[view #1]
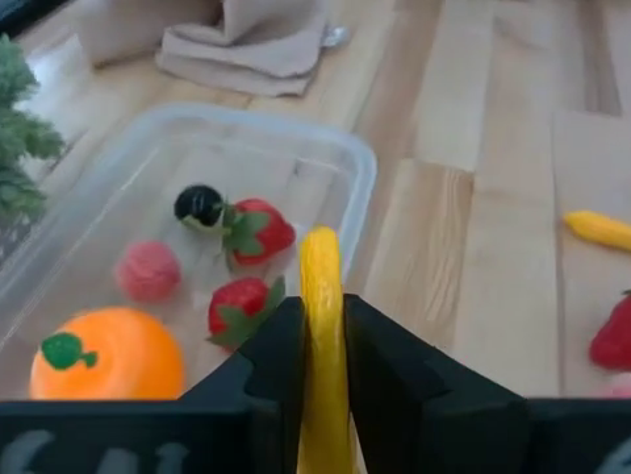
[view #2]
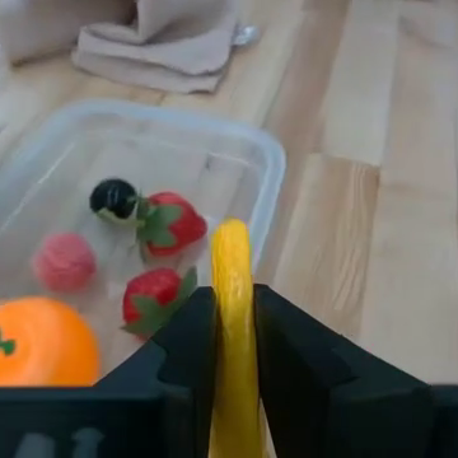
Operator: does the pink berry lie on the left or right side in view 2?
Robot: Left
